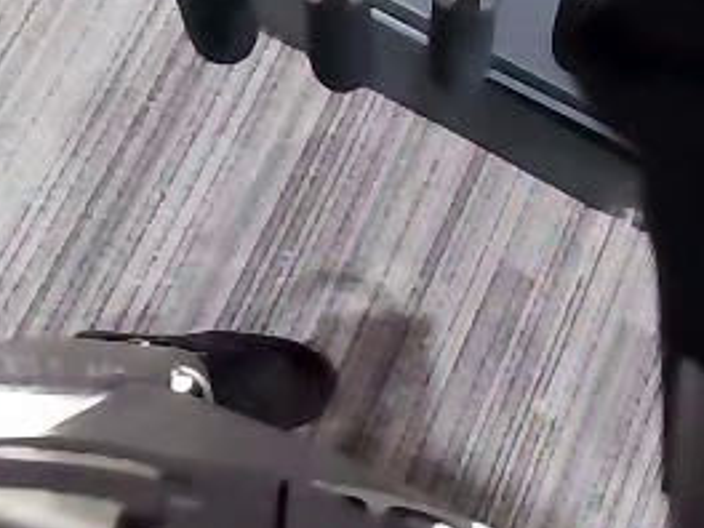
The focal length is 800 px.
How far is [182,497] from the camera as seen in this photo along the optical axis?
11.4 cm

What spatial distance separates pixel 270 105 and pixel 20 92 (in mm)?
174

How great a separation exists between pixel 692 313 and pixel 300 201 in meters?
0.534

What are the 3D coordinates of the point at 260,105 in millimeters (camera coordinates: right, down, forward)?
(-67, -119, 611)

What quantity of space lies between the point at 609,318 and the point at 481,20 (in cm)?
47.6

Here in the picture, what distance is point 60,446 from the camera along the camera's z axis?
0.132m

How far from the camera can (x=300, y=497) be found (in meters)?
0.124

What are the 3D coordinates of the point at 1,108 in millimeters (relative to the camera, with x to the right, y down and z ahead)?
(-245, -110, 596)

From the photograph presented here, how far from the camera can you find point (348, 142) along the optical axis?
0.613 meters

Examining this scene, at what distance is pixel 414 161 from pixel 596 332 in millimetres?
191

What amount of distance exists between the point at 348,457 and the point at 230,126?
0.842ft

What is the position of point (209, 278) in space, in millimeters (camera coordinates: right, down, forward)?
(-101, 11, 589)

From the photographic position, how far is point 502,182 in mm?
616

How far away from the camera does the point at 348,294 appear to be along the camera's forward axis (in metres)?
0.595

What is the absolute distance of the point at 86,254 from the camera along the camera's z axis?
58.6 cm

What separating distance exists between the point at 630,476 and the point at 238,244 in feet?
1.114

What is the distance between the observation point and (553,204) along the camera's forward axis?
24.27 inches

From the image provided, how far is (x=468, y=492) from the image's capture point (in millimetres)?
580
